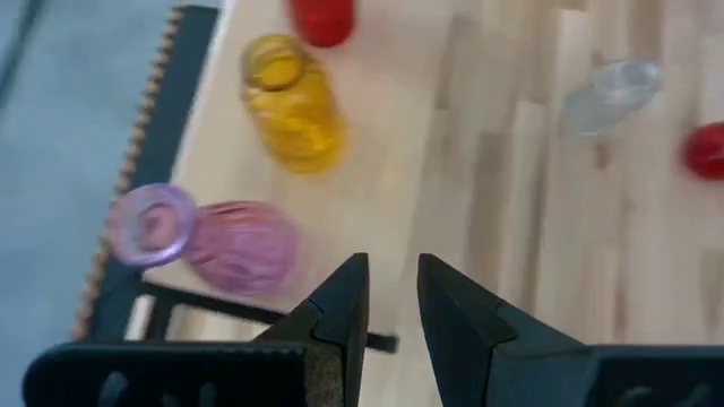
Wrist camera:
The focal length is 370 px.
**From this vantage point, how far off is the spot at (x=591, y=226)? Round it.**
About 17 inches

**Give me the range from the camera to the spot at (x=295, y=209). Round it.**
About 11 inches

**What distance is the spot at (x=207, y=132) from the camera at? Round it.**
About 12 inches

**Based on this photo, what's the distance between the spot at (x=207, y=132) and the spot at (x=256, y=225)? Round it.**
About 4 inches

**camera to the spot at (x=82, y=191) distance pls
Round it.**
About 53 inches

**What is the distance between the camera and the spot at (x=394, y=317)? Round it.**
About 11 inches

**How far away from the viewer does the spot at (x=256, y=225) sit? Round it.**
About 10 inches

**how far is it the spot at (x=394, y=317) to the spot at (x=591, y=226)
Round it.**
About 12 inches

